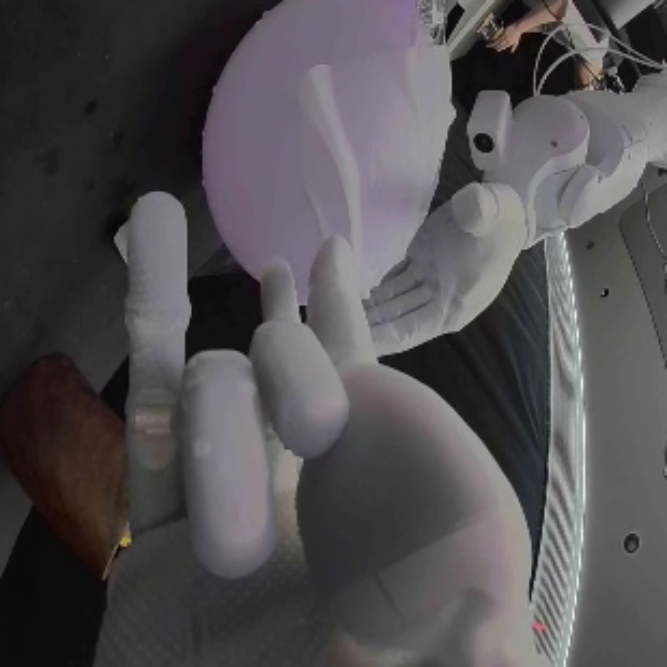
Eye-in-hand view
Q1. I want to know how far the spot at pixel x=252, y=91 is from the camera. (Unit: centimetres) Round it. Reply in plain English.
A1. The distance between the lens and the spot at pixel x=252, y=91 is 13cm.

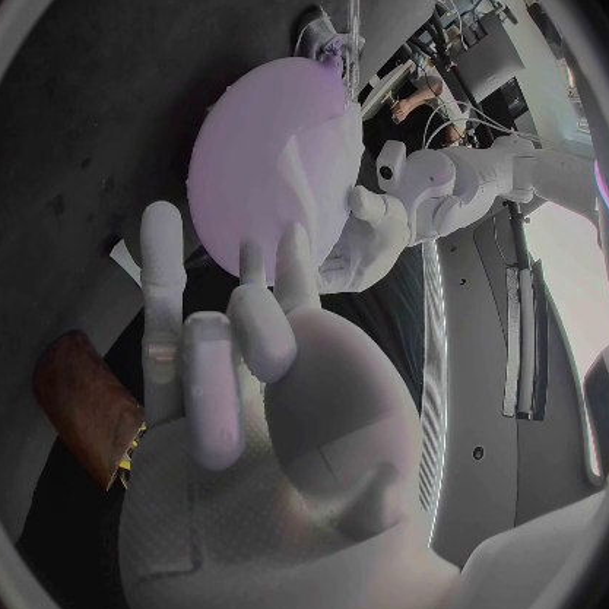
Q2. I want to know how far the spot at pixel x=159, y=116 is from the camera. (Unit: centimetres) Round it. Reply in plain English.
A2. The distance between the lens and the spot at pixel x=159, y=116 is 9cm.

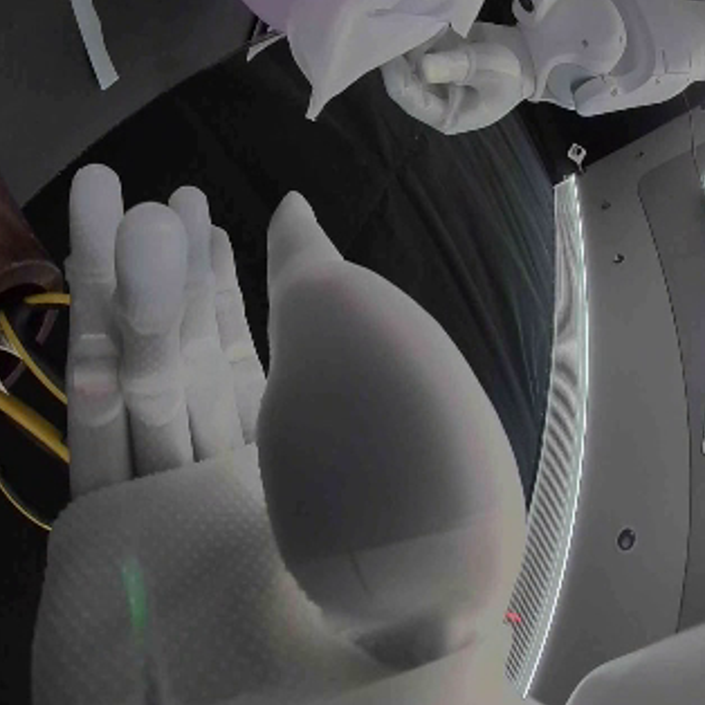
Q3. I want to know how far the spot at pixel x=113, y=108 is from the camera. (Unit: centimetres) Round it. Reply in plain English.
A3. The distance between the lens and the spot at pixel x=113, y=108 is 15cm.

